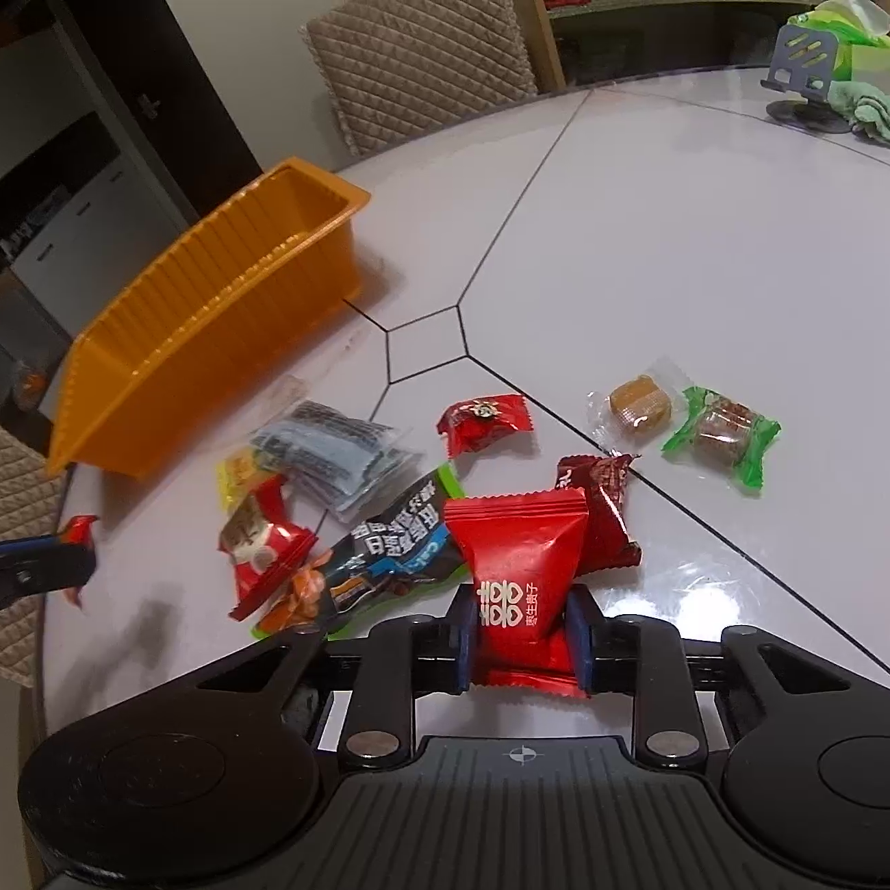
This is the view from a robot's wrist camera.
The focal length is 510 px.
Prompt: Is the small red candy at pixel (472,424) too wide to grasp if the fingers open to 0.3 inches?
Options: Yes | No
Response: Yes

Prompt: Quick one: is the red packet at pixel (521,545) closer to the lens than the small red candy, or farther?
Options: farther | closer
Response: closer

